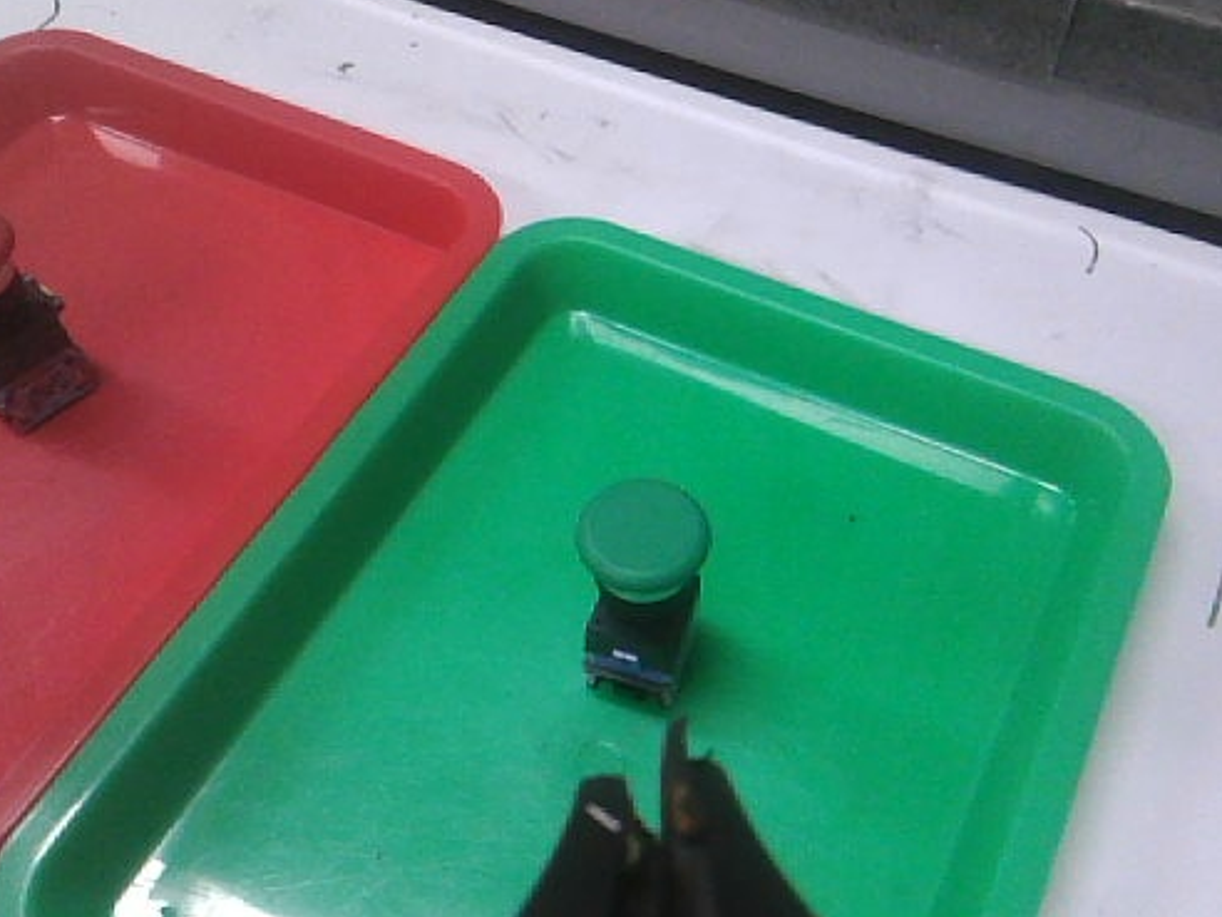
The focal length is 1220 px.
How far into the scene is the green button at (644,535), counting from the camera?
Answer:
~13.4 in
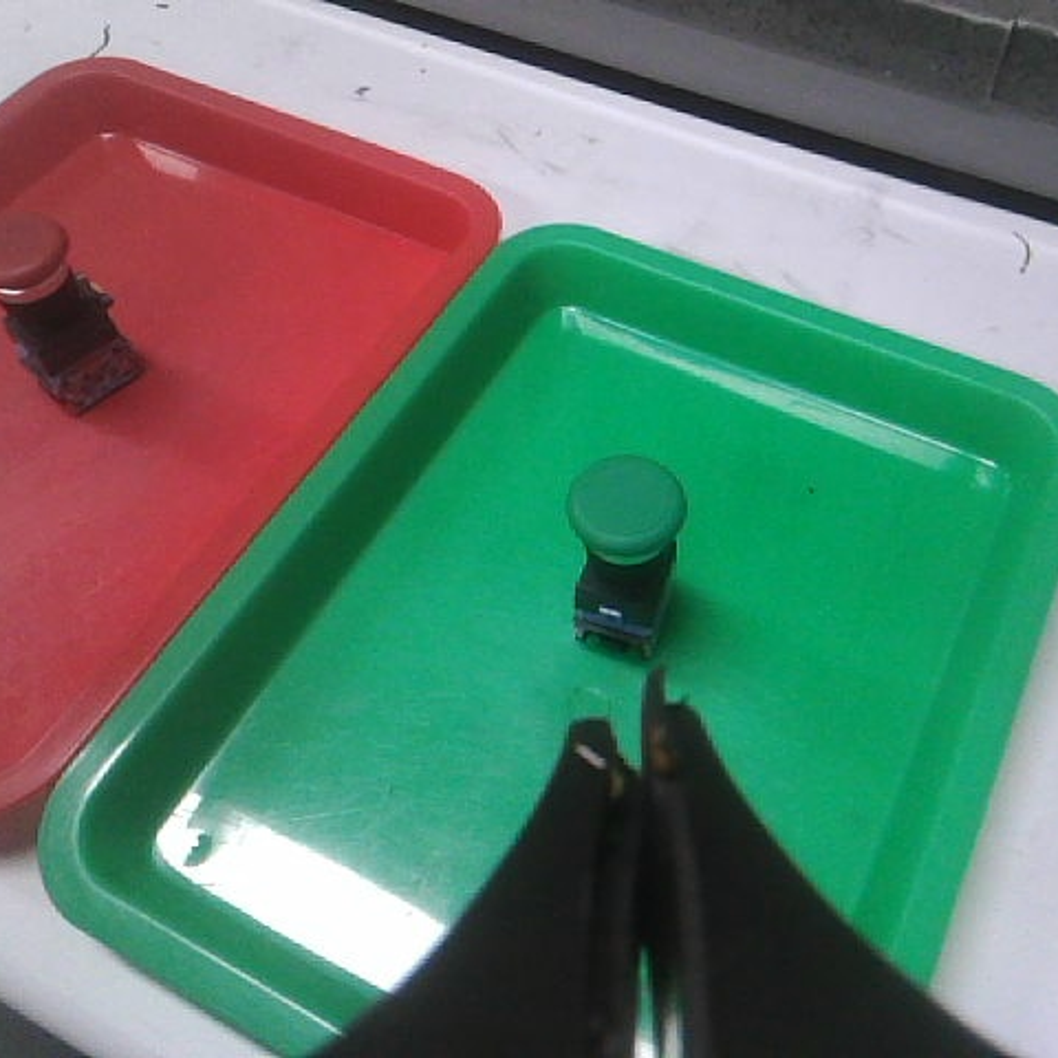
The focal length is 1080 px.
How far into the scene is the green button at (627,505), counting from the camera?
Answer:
~13.4 in
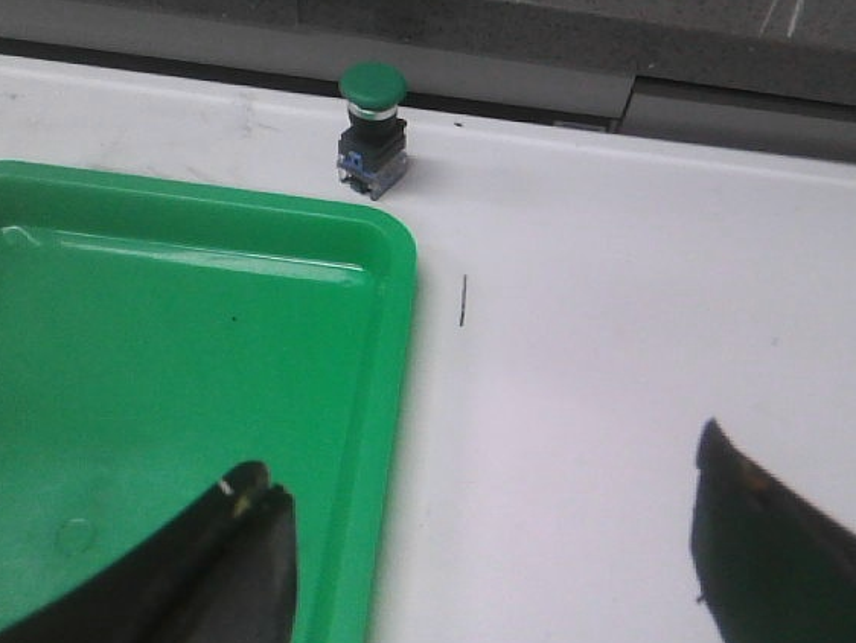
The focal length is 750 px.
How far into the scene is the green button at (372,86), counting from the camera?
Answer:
~16.8 in
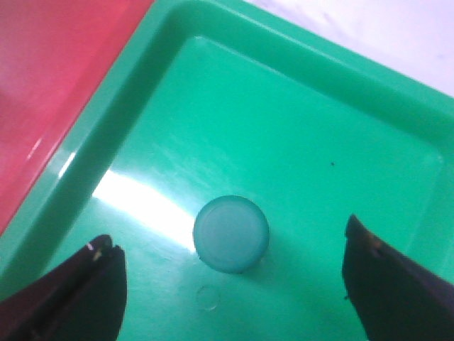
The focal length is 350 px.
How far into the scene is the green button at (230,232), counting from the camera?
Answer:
~6.8 in
